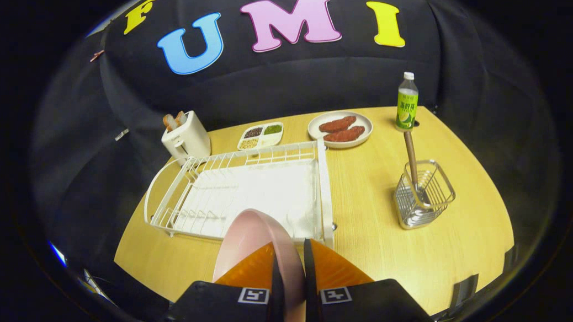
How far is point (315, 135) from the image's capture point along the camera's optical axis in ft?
1.704

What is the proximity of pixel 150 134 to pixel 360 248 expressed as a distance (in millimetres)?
1083

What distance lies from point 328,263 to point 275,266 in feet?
0.112

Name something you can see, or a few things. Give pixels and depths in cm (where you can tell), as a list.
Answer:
- wooden handle [413,164]: 23.7 cm
- white dish rack [248,192]: 41.5 cm
- pink plate [254,237]
- green bottle [406,101]: 38.6 cm
- white toaster [185,135]: 49.8 cm
- wooden table [369,226]: 26.8 cm

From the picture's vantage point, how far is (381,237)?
243mm

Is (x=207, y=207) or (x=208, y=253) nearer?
(x=208, y=253)

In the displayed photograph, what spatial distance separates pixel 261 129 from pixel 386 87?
1.870 feet

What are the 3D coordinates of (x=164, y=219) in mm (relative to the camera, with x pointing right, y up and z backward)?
(-353, -187, -406)

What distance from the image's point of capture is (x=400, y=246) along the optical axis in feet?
0.713

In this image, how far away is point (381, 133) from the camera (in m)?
0.470

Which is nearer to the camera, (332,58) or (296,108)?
(332,58)

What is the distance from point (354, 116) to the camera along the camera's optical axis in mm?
543

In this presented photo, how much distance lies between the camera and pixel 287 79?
0.641 m

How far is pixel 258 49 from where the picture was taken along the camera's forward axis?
0.549 meters

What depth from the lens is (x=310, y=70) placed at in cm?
61.2

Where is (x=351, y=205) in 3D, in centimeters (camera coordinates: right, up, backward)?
(12.3, -9.6, -31.6)

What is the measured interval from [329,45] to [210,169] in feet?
2.152
